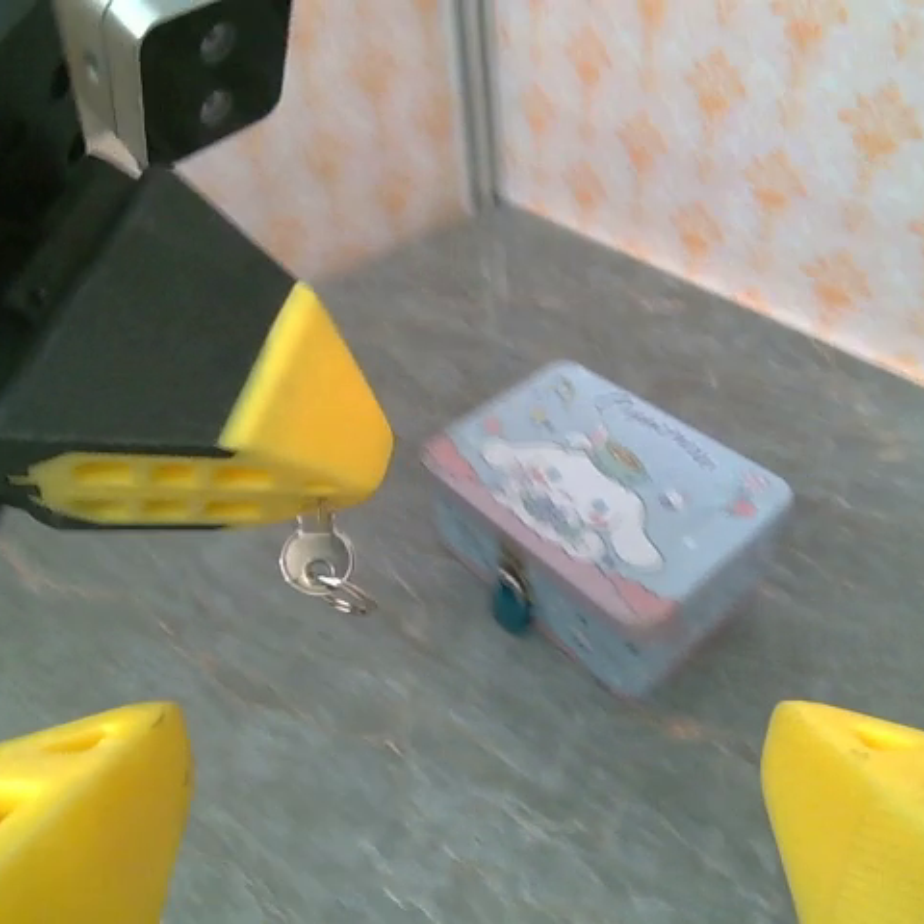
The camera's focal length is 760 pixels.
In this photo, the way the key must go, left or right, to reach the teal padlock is right.
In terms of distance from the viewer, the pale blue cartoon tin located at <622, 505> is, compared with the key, farther.
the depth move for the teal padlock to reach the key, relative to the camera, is closer
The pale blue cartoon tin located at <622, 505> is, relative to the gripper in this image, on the right.
